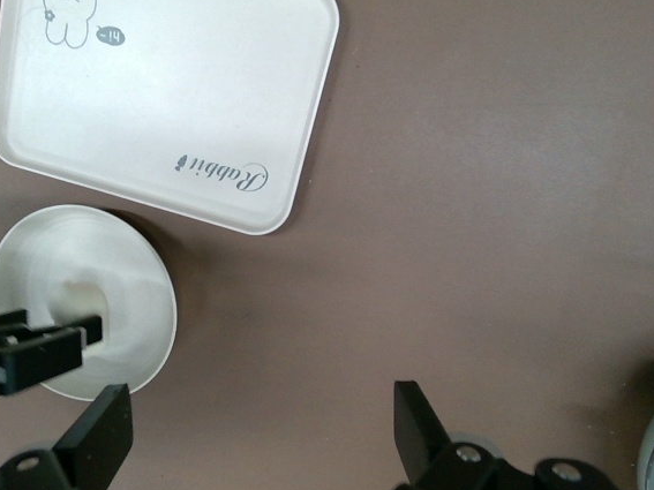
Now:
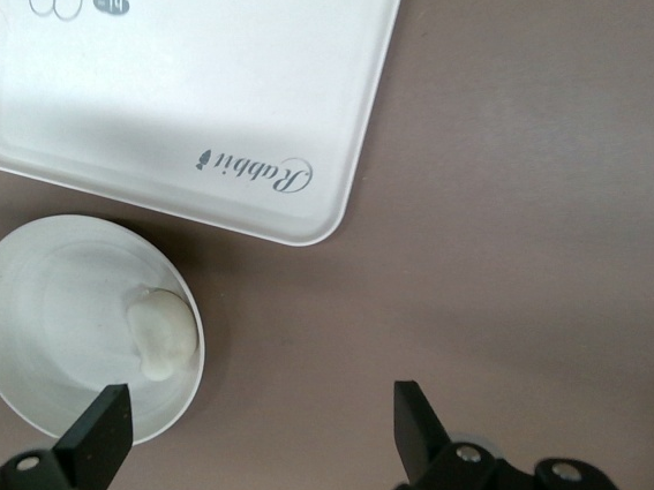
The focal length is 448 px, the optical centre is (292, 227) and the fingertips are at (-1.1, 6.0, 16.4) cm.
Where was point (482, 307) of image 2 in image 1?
[407, 291]
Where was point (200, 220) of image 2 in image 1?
[177, 212]
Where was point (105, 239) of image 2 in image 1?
[100, 226]
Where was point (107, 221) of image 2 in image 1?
[102, 211]
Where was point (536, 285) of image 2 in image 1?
[451, 273]
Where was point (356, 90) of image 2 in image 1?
[303, 109]
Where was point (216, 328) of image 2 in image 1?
[188, 304]
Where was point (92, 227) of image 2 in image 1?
[90, 216]
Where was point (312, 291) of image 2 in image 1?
[266, 273]
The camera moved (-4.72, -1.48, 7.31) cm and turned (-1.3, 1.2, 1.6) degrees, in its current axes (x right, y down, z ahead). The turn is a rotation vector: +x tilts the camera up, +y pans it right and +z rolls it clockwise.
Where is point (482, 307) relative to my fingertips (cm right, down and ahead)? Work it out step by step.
Same point in image 1: (407, 291)
Lens distortion: small
Corrected for the turn = (407, 291) rotated by (1.3, -1.2, -1.6) degrees = (398, 277)
Disparity in x = 398 - 482 = -84 px
Pixels from centre = 398 - 292 = 106 px
Depth = (focal length · move right - pixels from centre · move ahead) / disparity = (448 · (-4.72) - 106 · 7.31) / (-84) = (-2114.56 - 774.86) / (-84) = -2889.42 / (-84) = 34.4 cm
Right of the camera ≈ 14.7 cm
Down from the camera ≈ 6.1 cm
From the fingertips = (right, down, depth) - fingertips = (14.7, 6.1, 34.4) - (-1.1, 6.0, 16.4) = (15.8, 0.1, 18.0) cm
If I closed now, would that point be between the fingertips? no
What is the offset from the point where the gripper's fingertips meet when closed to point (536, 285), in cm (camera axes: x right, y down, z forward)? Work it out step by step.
Same point in image 1: (451, 273)
Lens distortion: small
Corrected for the turn = (451, 273) rotated by (1.3, -1.2, -1.6) degrees = (441, 258)
Disparity in x = 441 - 536 = -95 px
Pixels from centre = 441 - 292 = 149 px
Depth = (focal length · move right - pixels from centre · move ahead) / disparity = (448 · (-4.72) - 149 · 7.31) / (-95) = (-2114.56 - 1089.19) / (-95) = -3203.75 / (-95) = 33.7 cm
Right of the camera ≈ 18.6 cm
Down from the camera ≈ 4.4 cm
From the fingertips = (right, down, depth) - fingertips = (18.6, 4.4, 33.7) - (-1.1, 6.0, 16.4) = (19.7, -1.6, 17.3) cm
If I closed now, would that point be between the fingertips? no
